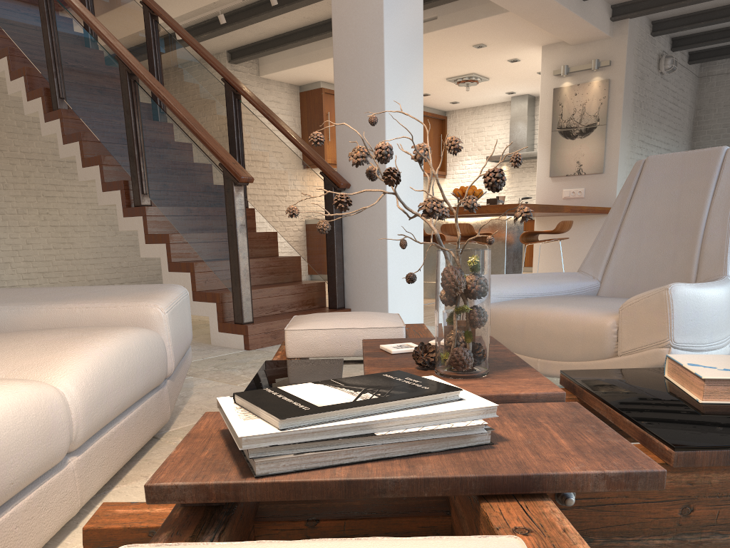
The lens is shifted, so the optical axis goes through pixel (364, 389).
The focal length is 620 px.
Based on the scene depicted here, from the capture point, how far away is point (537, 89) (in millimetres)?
9734

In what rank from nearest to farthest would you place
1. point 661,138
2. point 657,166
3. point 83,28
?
point 657,166 < point 83,28 < point 661,138

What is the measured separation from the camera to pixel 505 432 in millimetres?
998

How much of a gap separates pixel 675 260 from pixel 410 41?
8.81 feet

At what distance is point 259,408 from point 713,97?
35.4ft

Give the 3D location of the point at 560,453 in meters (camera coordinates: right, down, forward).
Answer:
(0.28, 0.09, 0.90)

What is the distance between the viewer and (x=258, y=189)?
492cm

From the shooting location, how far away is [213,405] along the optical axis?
105 inches

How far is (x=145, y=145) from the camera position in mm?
4258

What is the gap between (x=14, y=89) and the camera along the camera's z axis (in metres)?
5.15

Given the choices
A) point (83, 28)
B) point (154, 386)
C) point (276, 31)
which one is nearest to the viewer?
point (154, 386)

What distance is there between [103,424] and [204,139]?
2.69m

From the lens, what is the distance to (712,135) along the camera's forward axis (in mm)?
9326

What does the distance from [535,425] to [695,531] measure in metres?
0.37

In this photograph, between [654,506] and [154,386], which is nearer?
[654,506]

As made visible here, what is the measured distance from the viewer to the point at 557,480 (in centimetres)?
83

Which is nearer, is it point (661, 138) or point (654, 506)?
point (654, 506)

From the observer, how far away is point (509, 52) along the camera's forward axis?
765 centimetres

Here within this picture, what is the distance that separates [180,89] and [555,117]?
449cm

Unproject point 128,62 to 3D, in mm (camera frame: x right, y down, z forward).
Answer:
(-1562, -2163, 4108)

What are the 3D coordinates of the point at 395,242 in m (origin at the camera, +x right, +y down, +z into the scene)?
(0.21, -1.03, 4.37)

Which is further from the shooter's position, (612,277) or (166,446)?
(612,277)

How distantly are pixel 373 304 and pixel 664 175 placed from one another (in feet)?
7.40
